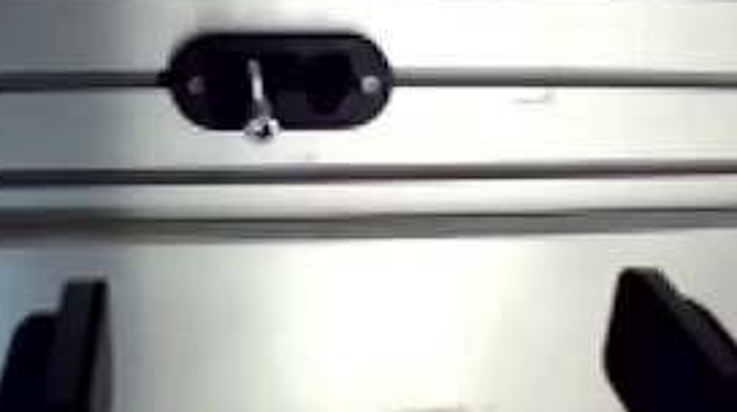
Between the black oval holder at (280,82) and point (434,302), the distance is 150 mm.
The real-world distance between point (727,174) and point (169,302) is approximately 315 mm.
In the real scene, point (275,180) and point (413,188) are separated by 71 mm, point to point.
